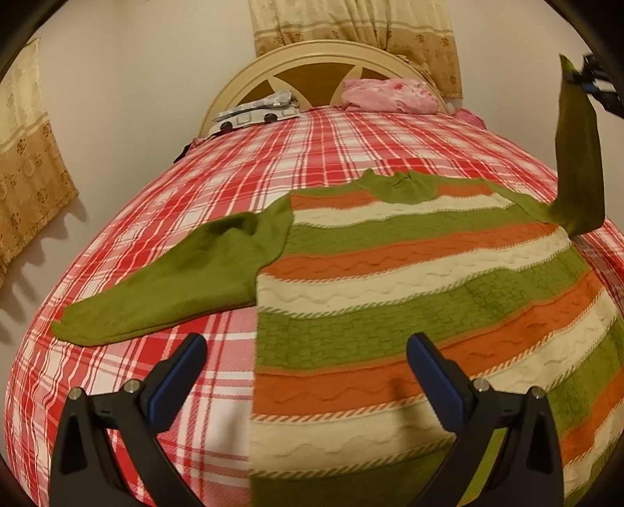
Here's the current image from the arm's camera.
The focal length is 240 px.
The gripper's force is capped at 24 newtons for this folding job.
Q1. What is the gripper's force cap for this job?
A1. 24 newtons

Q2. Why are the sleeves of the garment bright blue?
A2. The sleeves are actually green, not blue.

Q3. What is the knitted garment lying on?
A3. It is lying on a bed with a checked cover.

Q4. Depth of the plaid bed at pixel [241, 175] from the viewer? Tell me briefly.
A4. Estimated at 506 mm.

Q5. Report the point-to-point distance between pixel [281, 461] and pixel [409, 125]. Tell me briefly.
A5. 980 mm

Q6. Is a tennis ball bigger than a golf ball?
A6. Yes, a tennis ball is bigger than a golf ball.

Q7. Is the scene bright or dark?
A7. Bright

